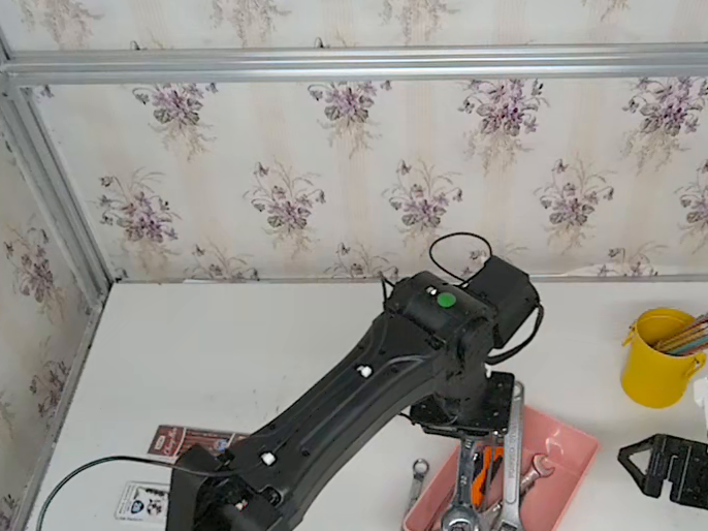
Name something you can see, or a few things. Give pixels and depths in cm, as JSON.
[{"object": "yellow pencil cup", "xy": [647, 372], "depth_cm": 100.4}, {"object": "colored pencils bunch", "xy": [704, 332], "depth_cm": 96.3}]
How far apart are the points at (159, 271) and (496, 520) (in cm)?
70.6
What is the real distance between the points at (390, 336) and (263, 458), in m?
0.138
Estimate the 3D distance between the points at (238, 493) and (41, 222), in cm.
77.3
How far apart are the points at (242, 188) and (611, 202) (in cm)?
56.6
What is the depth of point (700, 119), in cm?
106.9
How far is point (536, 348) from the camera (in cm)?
72.2
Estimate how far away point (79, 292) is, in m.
1.216
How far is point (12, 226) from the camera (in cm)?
103.0
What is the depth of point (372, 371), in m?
0.563
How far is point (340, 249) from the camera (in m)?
1.221
